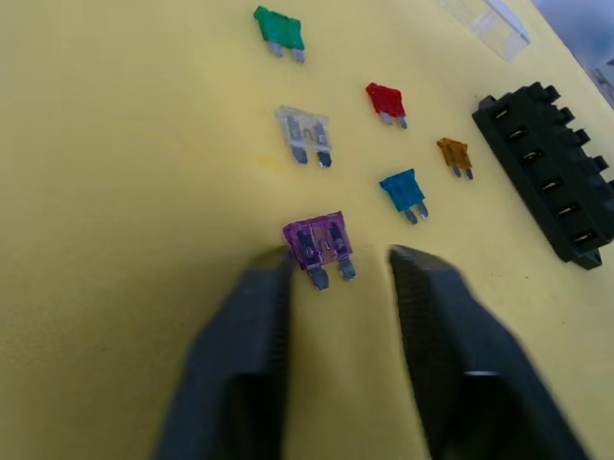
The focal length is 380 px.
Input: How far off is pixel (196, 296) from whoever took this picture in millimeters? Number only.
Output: 86
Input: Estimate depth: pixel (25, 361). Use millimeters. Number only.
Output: 66
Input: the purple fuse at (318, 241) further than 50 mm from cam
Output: yep
